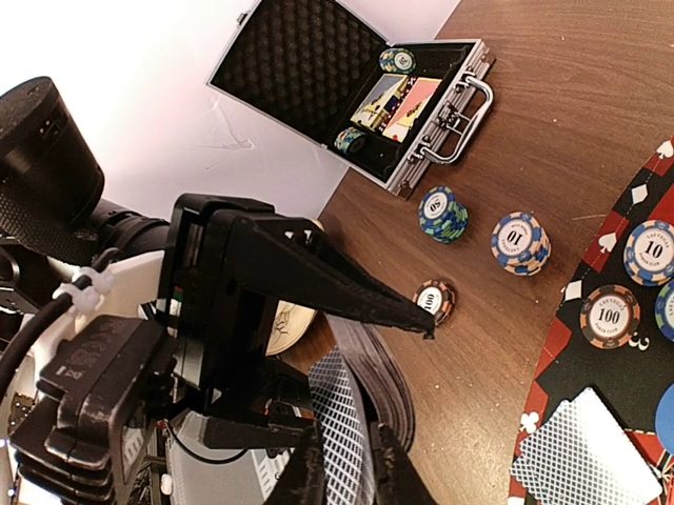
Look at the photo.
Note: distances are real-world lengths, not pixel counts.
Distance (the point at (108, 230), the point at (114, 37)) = 412 millimetres
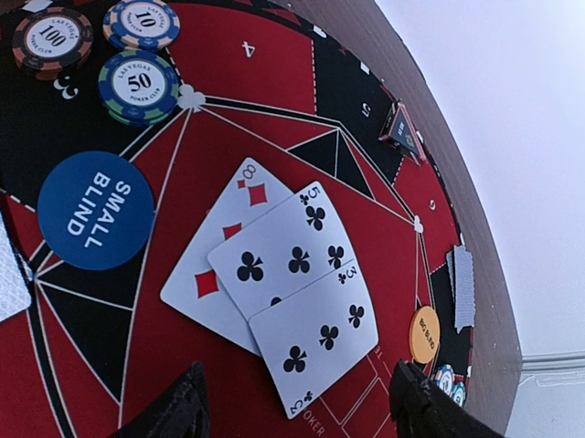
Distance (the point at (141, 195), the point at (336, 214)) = 115 millimetres
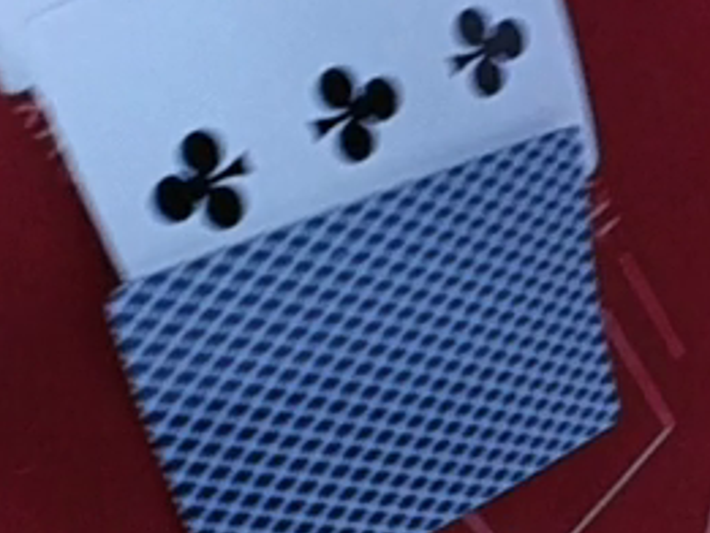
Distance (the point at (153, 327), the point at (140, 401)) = 12 millimetres
